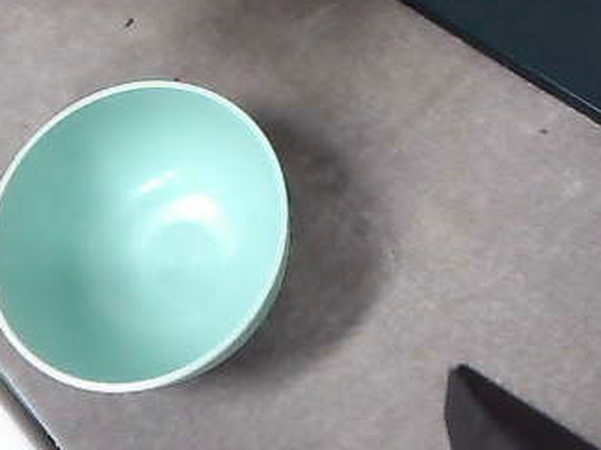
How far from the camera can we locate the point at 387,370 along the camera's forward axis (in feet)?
1.061

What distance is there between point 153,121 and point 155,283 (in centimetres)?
6.8

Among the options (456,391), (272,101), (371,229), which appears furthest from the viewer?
(272,101)

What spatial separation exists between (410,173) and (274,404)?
0.107m

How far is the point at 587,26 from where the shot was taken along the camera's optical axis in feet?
1.141

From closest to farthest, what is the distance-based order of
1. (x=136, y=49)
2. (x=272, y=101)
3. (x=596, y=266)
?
1. (x=596, y=266)
2. (x=272, y=101)
3. (x=136, y=49)

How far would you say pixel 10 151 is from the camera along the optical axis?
39.1 centimetres

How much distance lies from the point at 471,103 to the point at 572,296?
0.286 ft

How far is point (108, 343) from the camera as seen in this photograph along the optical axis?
0.329 m

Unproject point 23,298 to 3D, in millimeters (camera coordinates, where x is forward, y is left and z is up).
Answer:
(313, 106, -28)

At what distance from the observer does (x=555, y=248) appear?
32.6 centimetres

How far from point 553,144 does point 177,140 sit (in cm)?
14.9

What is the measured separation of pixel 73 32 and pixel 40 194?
0.114m

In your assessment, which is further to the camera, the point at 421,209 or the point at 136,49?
the point at 136,49

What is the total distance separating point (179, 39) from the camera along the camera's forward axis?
1.285 feet

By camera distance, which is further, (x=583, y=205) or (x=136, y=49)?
(x=136, y=49)

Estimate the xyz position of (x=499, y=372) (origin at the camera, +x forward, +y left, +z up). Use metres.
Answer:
(0.315, -0.071, -0.053)

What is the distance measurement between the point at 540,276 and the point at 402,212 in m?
0.056

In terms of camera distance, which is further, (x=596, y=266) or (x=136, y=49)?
(x=136, y=49)

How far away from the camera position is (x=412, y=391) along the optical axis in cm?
31.9

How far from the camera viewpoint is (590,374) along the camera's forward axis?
1.016 ft

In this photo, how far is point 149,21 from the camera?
0.399 m

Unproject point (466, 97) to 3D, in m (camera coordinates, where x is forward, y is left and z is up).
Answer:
(0.352, -0.068, 0.053)
